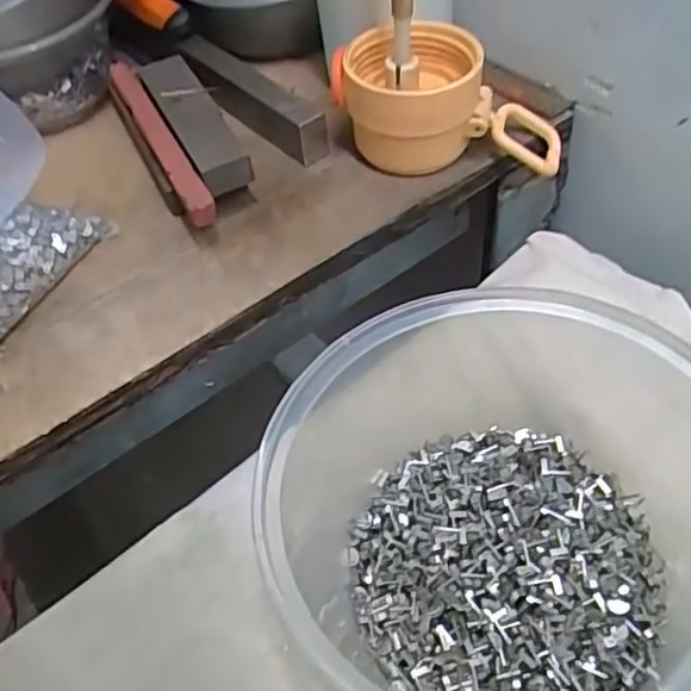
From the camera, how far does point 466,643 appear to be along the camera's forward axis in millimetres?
228

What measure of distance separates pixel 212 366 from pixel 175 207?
0.08 m

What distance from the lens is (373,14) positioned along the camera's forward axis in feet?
1.22

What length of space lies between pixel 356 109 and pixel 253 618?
223 mm

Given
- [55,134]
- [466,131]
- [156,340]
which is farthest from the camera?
[55,134]

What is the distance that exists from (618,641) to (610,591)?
0.01 meters

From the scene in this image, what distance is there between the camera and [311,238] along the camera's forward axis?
333mm

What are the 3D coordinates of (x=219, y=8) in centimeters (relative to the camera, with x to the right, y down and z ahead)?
(-6.8, -18.3, 39.2)

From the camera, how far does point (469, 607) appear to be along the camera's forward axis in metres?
0.23

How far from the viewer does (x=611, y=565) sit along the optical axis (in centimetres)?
23.0

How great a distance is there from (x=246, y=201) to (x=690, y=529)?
9.48 inches

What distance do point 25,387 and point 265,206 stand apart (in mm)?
137

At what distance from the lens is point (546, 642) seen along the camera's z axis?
0.729 feet

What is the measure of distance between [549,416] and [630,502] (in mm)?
48

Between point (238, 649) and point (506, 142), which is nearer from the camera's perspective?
point (238, 649)

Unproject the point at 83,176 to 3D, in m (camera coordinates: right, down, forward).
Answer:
(-0.139, -0.089, 0.382)

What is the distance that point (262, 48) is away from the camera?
417 millimetres

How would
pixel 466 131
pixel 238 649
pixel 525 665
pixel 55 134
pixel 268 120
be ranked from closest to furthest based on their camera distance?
1. pixel 525 665
2. pixel 238 649
3. pixel 466 131
4. pixel 268 120
5. pixel 55 134

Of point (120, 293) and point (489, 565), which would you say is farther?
point (120, 293)

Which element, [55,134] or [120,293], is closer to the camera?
[120,293]

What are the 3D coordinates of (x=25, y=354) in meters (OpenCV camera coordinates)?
(-0.137, 0.004, 0.308)

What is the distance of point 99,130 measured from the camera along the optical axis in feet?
1.36

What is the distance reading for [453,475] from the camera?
25.5cm
